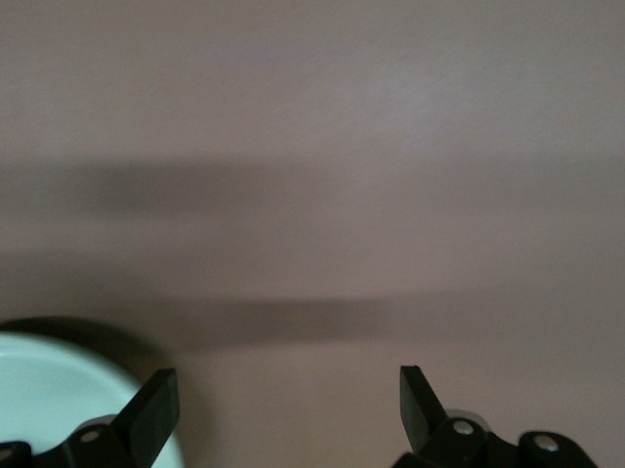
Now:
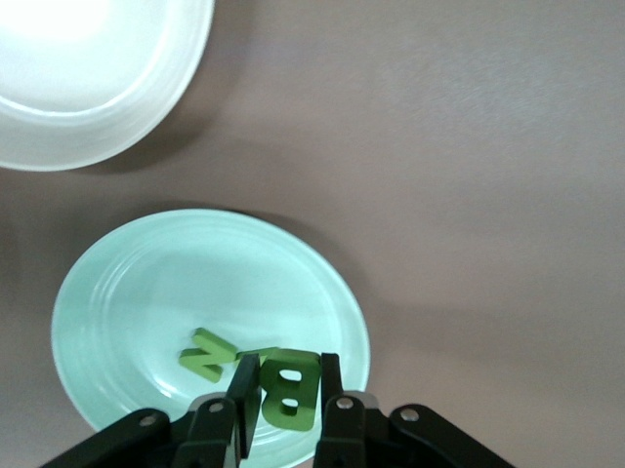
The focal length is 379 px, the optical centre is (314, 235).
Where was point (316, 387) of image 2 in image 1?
moved
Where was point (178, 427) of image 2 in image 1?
on the gripper
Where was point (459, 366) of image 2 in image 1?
[307, 421]
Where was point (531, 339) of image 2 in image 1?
[372, 380]
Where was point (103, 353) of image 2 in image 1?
out of view
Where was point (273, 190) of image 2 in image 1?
[58, 288]
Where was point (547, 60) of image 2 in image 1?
[287, 112]
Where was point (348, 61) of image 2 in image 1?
[90, 152]
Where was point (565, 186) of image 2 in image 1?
[350, 225]
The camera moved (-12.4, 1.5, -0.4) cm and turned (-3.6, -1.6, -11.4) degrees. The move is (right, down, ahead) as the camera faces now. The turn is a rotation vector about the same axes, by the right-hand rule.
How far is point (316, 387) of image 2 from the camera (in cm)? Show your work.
Match in image 1: it moved, so can't triangulate
Depth ≈ 14.8 cm
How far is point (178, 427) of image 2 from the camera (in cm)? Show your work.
Match in image 1: it moves with the camera, so can't triangulate
Depth ≈ 11.3 cm
